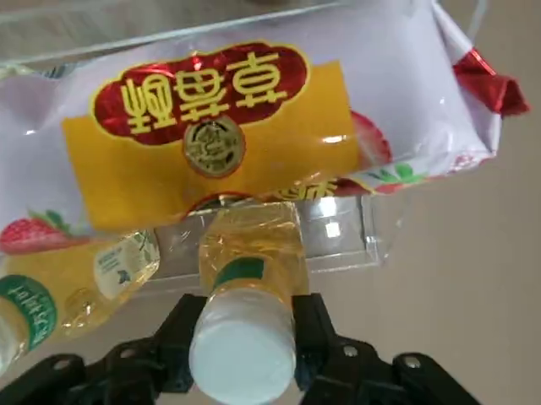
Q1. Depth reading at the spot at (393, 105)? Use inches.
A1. About 3.6 in

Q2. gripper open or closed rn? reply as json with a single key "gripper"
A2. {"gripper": "open"}

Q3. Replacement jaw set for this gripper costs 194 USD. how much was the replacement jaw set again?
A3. 194 USD

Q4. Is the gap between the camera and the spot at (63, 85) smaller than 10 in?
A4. Yes

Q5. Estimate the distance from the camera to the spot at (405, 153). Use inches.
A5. About 3.8 in

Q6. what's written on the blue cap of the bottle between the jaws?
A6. That bottle's cap is white, not blue, and no writing is visible on it.

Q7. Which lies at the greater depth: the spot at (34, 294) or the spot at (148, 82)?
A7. The spot at (34, 294)

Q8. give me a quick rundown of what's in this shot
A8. A shiny wrapped package with strawberry pictures and yellow Chinese characters on a red label stretches across the top, over a clear plastic container. Below it are two small bottles of amber liquid, one of them between the black gripper jaws at the bottom. The background is a plain beige surface.

